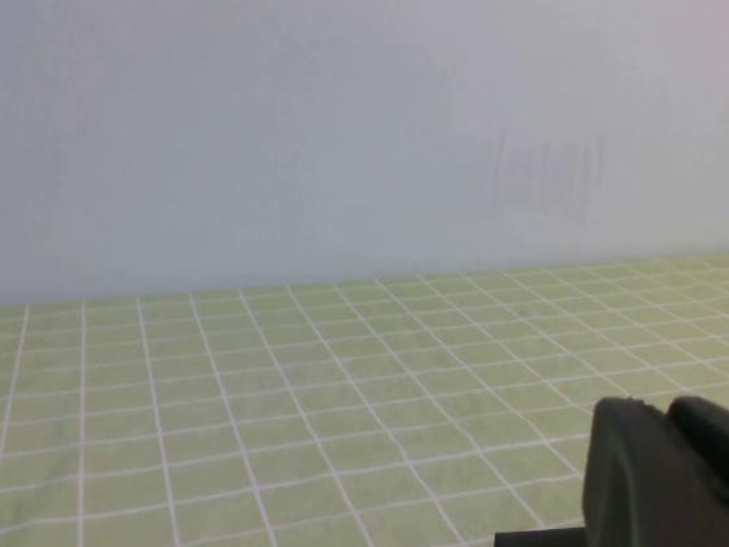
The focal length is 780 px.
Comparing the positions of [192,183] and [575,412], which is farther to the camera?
[192,183]

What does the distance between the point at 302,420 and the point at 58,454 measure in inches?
6.38

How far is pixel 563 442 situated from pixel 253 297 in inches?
14.84

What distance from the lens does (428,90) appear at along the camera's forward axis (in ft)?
2.670

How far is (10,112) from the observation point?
27.48 inches

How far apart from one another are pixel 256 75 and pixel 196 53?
0.060 meters

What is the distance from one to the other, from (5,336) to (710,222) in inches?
31.68

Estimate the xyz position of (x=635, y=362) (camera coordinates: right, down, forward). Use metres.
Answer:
(0.227, 0.075, 0.655)

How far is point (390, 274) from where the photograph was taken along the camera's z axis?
868 mm

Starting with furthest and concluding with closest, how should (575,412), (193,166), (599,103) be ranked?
(599,103), (193,166), (575,412)

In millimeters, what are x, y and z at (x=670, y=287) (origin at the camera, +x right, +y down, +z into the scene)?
(328, 15, 843)

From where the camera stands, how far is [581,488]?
1.558 feet

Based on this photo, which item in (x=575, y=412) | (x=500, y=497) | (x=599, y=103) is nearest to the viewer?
(x=500, y=497)

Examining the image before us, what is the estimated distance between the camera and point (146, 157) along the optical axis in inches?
29.45

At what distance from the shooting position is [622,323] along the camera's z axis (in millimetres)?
738

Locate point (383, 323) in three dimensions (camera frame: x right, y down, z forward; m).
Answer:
(0.018, 0.048, 0.732)

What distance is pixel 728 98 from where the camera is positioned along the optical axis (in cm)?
92.6

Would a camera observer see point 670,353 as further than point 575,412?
Yes

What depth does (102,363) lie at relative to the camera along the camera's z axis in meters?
0.639

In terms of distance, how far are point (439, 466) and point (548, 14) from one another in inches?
20.96

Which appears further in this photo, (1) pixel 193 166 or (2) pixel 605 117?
(2) pixel 605 117

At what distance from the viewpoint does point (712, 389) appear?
60.7 centimetres

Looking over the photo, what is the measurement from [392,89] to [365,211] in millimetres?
130
